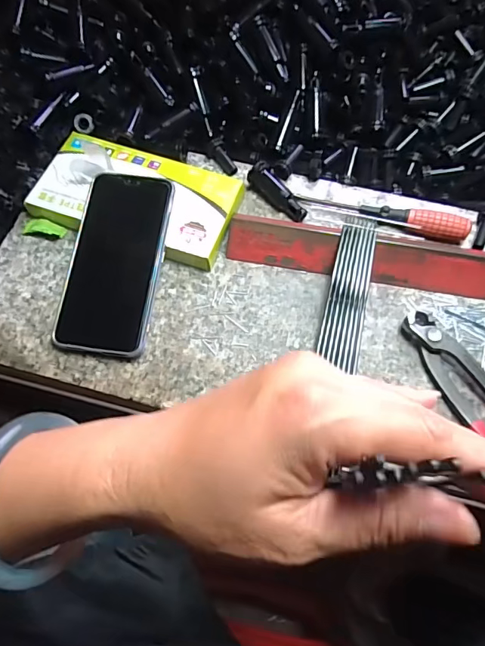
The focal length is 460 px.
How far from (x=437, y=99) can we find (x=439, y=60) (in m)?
0.035

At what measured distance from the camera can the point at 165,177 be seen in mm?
418

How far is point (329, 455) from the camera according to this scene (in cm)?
13.7

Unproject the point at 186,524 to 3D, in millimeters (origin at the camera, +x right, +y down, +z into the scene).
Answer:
(-18, 65, 148)

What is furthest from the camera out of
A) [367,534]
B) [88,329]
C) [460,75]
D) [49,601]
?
[460,75]

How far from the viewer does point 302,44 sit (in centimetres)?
46.6

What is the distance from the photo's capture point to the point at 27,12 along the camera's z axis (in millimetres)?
459

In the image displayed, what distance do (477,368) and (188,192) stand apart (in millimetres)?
282

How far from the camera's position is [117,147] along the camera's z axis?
1.437 feet

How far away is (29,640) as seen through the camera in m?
0.389

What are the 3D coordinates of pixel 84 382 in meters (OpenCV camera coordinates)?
(-0.123, 0.047, 0.361)

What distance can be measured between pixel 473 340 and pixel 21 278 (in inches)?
15.26

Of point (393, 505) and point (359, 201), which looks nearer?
point (393, 505)

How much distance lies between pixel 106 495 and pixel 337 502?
0.078 meters

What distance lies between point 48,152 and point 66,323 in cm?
17.8

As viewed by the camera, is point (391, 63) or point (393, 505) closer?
point (393, 505)

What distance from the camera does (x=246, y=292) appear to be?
0.399 metres

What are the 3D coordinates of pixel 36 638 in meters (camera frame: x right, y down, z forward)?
(-0.174, 0.267, 0.391)

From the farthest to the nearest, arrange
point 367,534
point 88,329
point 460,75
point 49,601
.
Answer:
1. point 460,75
2. point 49,601
3. point 88,329
4. point 367,534

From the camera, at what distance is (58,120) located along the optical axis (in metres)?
0.445

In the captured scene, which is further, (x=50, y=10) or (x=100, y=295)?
(x=50, y=10)

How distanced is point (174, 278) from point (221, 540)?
0.285 metres

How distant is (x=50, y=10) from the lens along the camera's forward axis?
0.466m
